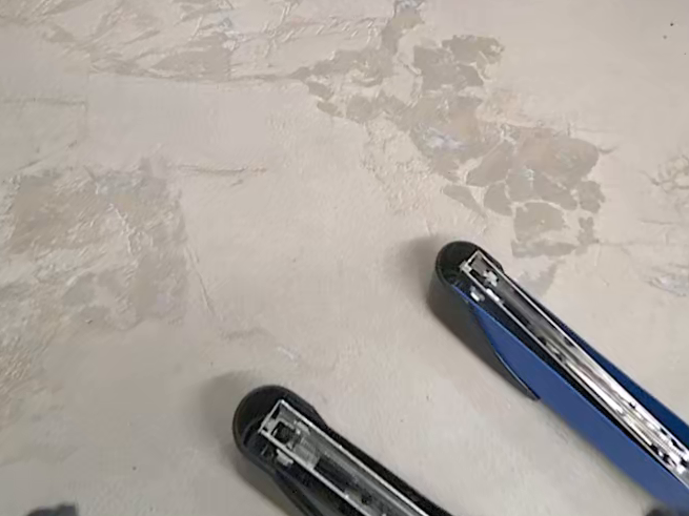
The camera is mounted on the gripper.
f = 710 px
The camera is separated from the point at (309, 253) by 32.7 cm.
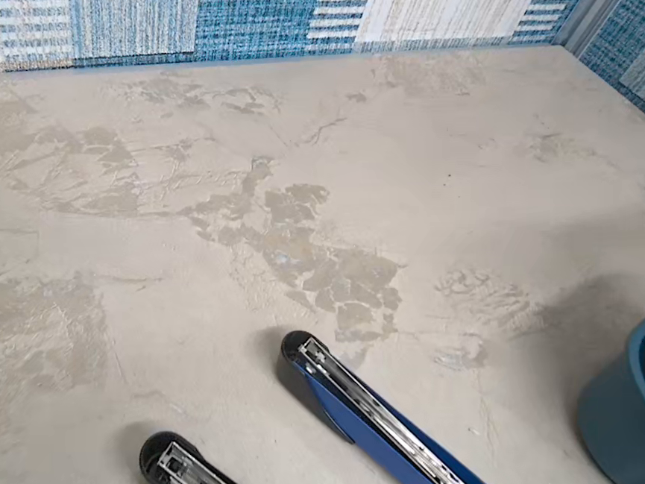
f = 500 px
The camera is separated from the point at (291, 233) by 40.1 cm.
